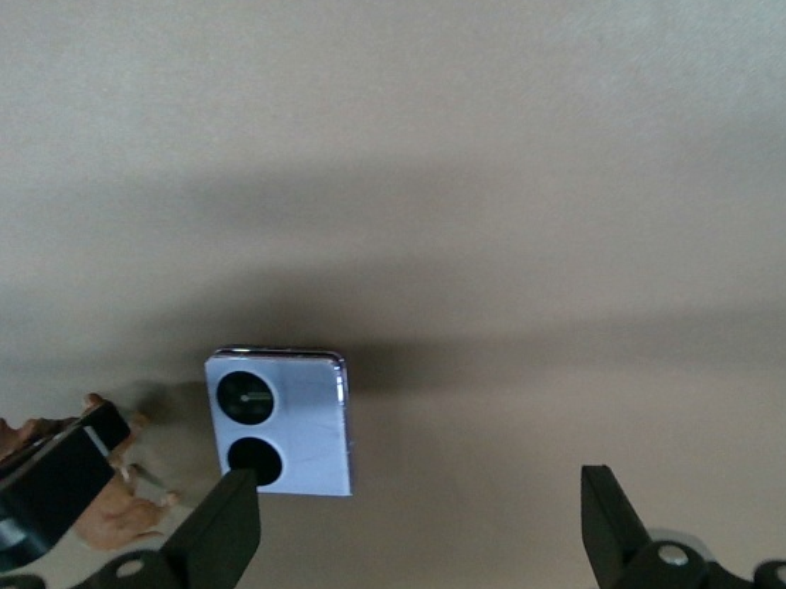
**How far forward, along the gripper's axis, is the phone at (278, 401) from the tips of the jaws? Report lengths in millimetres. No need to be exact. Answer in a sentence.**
In the gripper's forward direction, the gap from the tips to the phone at (278, 401) measures 122mm.

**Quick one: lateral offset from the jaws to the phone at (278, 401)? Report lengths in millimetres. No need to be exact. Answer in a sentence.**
The lateral offset of the phone at (278, 401) from the gripper fingertips is 82mm to the left.

